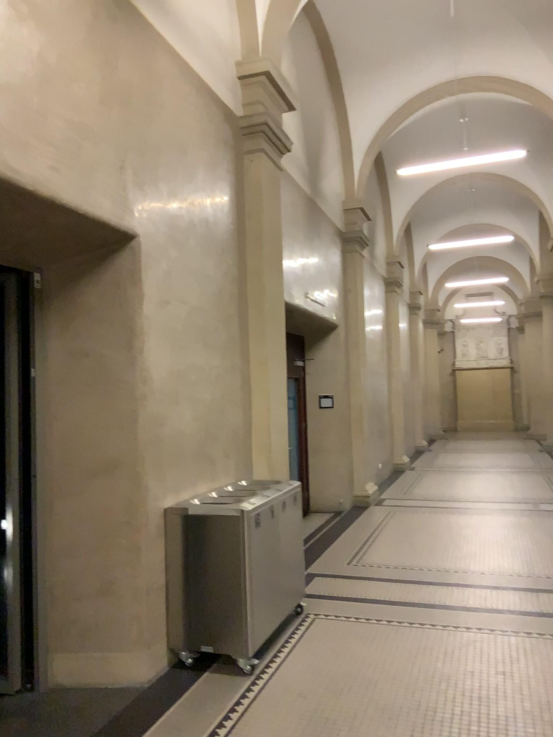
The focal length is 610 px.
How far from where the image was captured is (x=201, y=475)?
15.0 feet

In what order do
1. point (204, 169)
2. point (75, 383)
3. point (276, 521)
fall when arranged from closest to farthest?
point (75, 383) → point (276, 521) → point (204, 169)

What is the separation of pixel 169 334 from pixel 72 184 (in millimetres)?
1250

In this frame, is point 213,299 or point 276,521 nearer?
point 276,521

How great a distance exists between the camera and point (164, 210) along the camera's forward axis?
419 cm

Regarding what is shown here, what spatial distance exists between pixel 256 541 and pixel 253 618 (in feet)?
1.55

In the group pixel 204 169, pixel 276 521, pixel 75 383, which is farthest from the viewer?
pixel 204 169

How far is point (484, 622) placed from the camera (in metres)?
4.35

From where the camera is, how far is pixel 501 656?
382 cm

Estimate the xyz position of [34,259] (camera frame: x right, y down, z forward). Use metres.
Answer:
(-1.45, -0.61, 3.70)

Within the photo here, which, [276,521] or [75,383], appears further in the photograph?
[276,521]

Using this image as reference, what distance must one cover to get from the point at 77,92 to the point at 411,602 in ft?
13.7

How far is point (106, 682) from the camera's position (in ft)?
12.0

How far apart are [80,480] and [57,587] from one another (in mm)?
653

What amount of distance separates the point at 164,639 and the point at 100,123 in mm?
3132

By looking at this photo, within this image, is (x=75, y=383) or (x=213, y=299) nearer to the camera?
(x=75, y=383)

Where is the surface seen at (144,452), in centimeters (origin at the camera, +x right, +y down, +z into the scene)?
(-83, 58, 387)

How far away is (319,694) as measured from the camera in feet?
11.3

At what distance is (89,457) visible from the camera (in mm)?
3754

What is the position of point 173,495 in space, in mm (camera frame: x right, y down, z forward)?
(-693, 911, 4145)

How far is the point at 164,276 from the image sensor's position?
4.14 meters

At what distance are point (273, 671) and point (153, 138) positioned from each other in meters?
3.48

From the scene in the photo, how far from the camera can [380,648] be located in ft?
13.1
